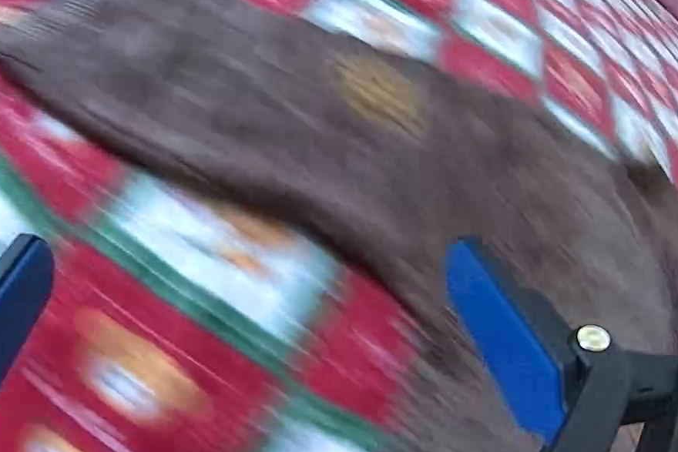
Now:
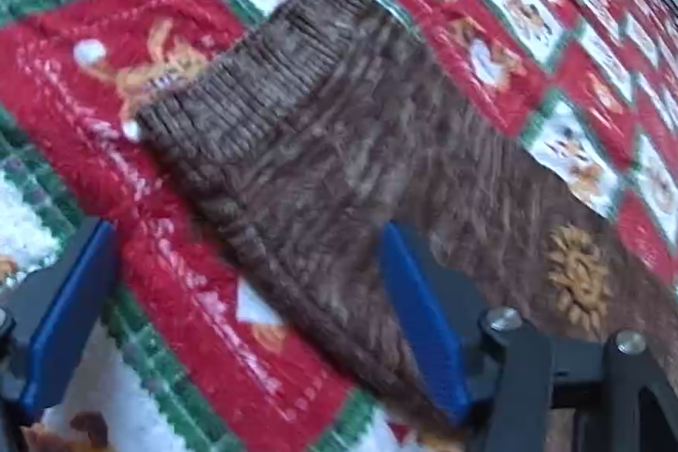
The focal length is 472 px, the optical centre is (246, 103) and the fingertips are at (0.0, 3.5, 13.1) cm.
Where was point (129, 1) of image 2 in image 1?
out of view
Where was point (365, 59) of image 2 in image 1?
out of view
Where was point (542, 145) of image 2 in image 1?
[326, 14]
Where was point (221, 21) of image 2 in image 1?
out of view
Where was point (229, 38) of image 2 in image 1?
out of view
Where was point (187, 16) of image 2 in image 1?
out of view
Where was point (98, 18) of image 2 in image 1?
out of view
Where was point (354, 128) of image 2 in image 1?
[122, 26]
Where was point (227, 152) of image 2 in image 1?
[36, 51]
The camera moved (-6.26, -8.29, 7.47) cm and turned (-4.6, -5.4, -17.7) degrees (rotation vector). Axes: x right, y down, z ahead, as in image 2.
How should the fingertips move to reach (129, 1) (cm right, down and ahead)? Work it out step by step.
Same point in image 1: out of view, so can't triangulate
Depth: about 15.7 cm
Right of the camera: about -4.0 cm
Down from the camera: about -3.5 cm
Offset = (right, down, depth) - fingertips = (-4.0, -3.5, 15.7) - (0.0, 3.5, 13.1) = (-4.0, -7.0, 2.6) cm
Between the fingers? no
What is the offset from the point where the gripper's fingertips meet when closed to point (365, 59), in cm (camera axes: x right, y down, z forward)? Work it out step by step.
Same point in image 1: out of view, so can't triangulate
Depth: about 18.7 cm
Right of the camera = (x - centre x) * depth / focal length = (365 - 246) * 18.7 / 472 = 4.7 cm
Down from the camera = (y - centre y) * depth / focal length = (59 - 103) * 18.7 / 472 = -1.7 cm
Offset = (right, down, depth) - fingertips = (4.7, -1.7, 18.7) - (0.0, 3.5, 13.1) = (4.7, -5.2, 5.6) cm
Between the fingers? no
